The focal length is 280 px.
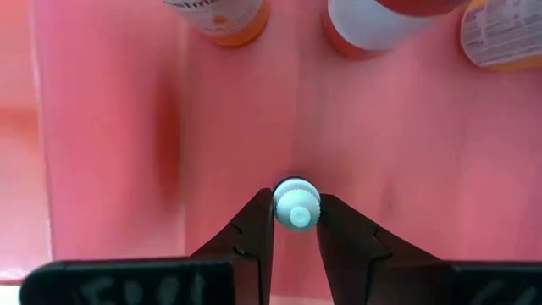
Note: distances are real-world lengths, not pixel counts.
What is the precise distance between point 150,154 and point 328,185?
0.281 ft

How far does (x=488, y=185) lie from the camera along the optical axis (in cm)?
12.6

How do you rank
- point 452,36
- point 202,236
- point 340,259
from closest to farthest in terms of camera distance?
1. point 340,259
2. point 452,36
3. point 202,236

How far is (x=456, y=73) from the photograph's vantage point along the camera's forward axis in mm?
119

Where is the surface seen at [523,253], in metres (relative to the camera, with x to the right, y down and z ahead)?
(0.121, 0.047, 0.131)

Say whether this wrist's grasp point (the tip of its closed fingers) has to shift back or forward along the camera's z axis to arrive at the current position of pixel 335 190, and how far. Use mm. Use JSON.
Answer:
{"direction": "forward", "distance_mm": 23}

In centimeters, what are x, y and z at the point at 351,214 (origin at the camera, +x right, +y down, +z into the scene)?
(2.3, 1.8, 8.3)

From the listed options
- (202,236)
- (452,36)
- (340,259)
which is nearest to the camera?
(340,259)

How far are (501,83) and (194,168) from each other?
0.14m

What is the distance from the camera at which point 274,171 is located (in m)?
0.13

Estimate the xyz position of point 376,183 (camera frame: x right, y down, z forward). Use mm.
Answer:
(49, 13, 131)

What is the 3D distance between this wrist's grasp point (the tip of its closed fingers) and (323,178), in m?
0.03

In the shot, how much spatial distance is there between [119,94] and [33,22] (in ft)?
0.17

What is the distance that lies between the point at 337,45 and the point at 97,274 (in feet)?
0.36

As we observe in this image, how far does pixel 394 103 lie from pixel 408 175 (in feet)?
0.11

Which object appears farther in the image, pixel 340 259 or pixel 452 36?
pixel 452 36

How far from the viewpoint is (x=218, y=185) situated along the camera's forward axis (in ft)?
0.45

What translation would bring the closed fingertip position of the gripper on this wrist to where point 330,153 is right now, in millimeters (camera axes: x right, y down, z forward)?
(17, -20, 20)

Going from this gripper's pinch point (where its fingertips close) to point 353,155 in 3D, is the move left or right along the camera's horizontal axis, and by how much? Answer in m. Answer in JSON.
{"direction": "right", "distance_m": 0.028}

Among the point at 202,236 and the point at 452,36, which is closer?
the point at 452,36

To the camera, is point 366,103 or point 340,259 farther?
point 366,103

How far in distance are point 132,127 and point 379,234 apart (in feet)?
0.37

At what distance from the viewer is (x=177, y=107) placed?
0.13 metres

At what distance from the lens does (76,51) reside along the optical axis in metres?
0.12

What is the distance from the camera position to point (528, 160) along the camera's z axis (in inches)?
4.85

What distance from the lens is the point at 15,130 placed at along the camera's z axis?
13.1cm

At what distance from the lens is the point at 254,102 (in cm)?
12.8
